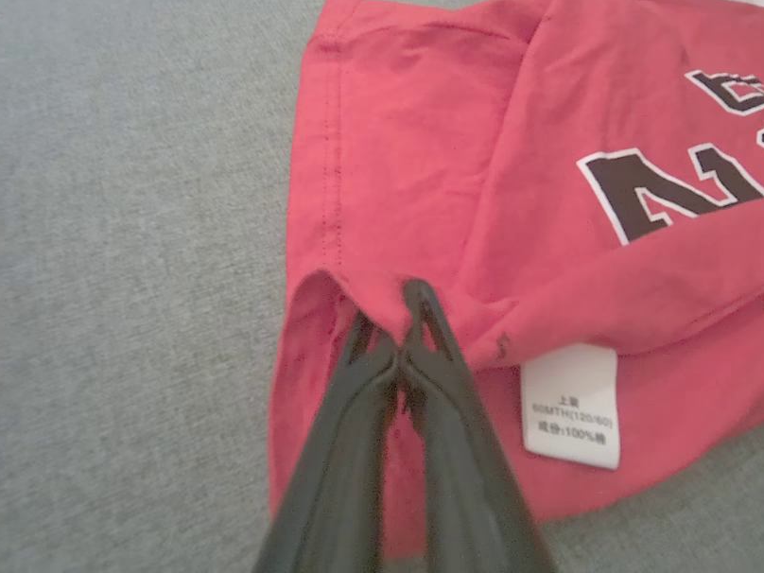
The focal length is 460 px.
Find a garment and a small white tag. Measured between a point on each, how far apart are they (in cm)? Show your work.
Garment: pixel (651, 153), depth ≈ 18.3 cm
Small white tag: pixel (568, 380), depth ≈ 12.4 cm
Difference in the image plane ≈ 9.2 cm
Depth difference = 18.3 - 12.4 = 5.9 cm
Total distance = sqrt(difference in the image plane^2 + depth difference^2) = sqrt(9.2^2 + 5.9^2) = 10.9 cm
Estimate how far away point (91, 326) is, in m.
0.128
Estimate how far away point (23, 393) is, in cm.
11.7
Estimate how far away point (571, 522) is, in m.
0.121
